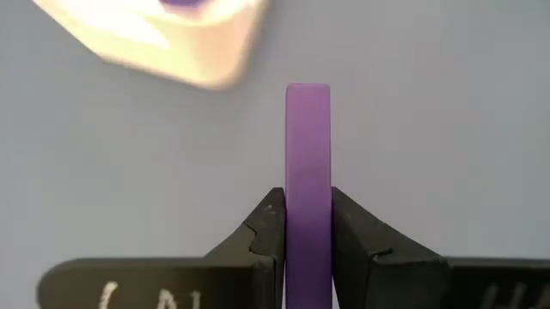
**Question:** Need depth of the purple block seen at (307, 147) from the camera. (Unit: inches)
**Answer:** 3 in.

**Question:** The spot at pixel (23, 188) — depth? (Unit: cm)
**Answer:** 17 cm.

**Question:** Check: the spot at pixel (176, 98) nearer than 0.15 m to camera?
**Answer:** No.

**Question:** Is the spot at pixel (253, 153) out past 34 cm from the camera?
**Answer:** No.

